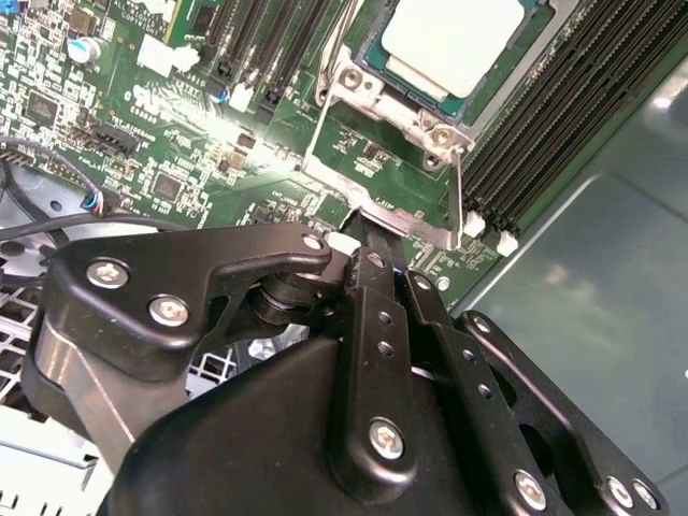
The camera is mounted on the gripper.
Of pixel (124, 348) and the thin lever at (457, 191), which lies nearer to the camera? pixel (124, 348)
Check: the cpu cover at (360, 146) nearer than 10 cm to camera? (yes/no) no
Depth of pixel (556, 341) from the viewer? ~17.4 cm
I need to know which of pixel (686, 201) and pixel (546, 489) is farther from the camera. pixel (686, 201)
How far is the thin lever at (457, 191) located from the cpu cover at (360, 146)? ~4.8 cm
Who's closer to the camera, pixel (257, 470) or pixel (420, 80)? pixel (257, 470)
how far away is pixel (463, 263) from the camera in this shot ~22.5 cm
